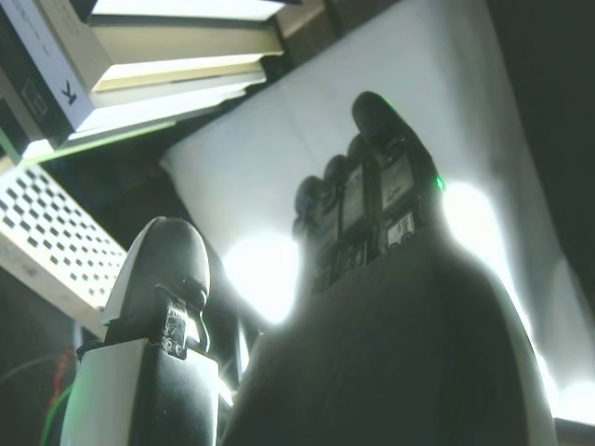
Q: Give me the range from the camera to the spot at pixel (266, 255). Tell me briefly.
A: It's 21.3 inches away.
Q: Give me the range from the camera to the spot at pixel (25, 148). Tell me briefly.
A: It's 8.2 inches away.
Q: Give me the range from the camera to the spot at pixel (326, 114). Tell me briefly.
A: It's 14.6 inches away.
